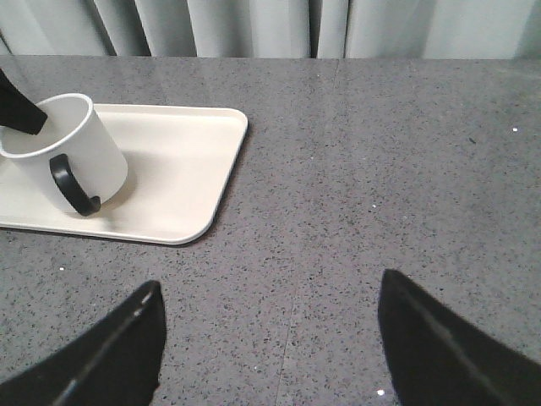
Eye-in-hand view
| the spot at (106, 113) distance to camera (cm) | 58.0 |
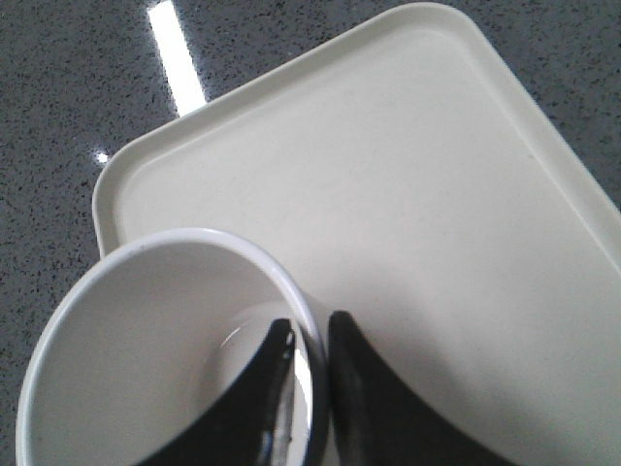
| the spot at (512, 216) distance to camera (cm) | 21.2 |
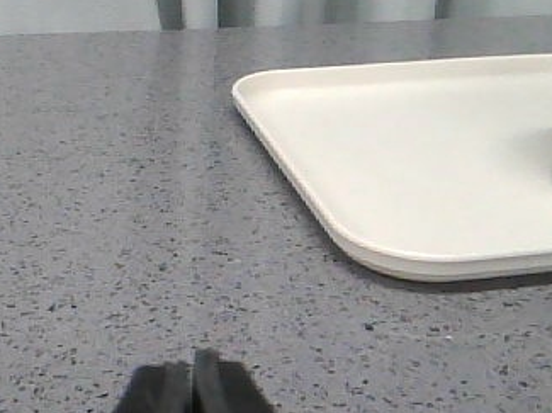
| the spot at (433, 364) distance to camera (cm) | 25.0 |
